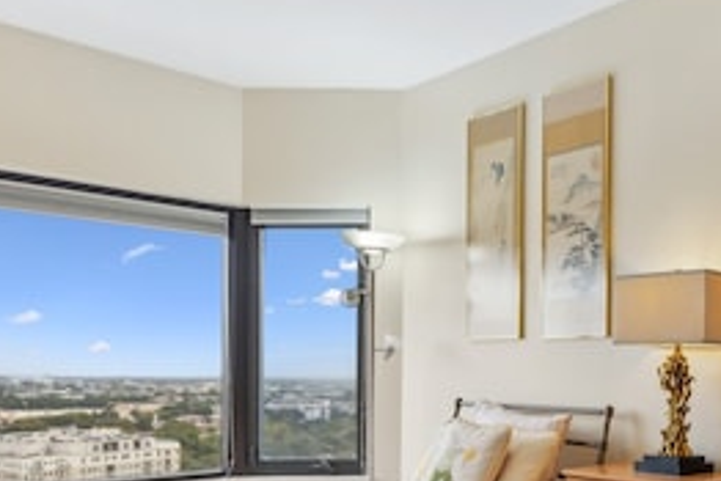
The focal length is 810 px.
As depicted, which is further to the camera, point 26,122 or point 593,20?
point 26,122

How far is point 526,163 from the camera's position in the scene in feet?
14.6

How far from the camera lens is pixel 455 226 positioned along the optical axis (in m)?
4.93

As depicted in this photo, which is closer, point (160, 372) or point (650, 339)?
point (650, 339)

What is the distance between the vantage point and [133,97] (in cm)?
533

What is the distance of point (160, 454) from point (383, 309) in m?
1.63

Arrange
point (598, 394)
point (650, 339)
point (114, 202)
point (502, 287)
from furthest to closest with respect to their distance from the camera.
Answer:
1. point (114, 202)
2. point (502, 287)
3. point (598, 394)
4. point (650, 339)

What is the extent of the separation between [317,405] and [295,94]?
1995 mm

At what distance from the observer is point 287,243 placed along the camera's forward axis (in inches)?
222

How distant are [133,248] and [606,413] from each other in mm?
3126

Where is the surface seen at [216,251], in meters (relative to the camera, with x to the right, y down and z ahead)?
(-0.87, 0.11, 5.66)

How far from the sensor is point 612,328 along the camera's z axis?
3.64 meters

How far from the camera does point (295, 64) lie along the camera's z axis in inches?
206

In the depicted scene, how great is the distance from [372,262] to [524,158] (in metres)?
1.14

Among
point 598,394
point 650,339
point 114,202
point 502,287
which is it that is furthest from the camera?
point 114,202

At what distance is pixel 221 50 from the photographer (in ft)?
16.7

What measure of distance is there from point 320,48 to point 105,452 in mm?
2657

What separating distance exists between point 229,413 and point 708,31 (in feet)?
12.1

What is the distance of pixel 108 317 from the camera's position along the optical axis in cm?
531

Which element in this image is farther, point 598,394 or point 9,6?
point 9,6

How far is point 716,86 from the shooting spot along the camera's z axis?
11.3 ft

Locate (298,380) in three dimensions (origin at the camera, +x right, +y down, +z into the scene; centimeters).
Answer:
(-38, 93, 547)

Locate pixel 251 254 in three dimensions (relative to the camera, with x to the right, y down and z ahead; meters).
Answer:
(-0.66, 0.12, 5.65)
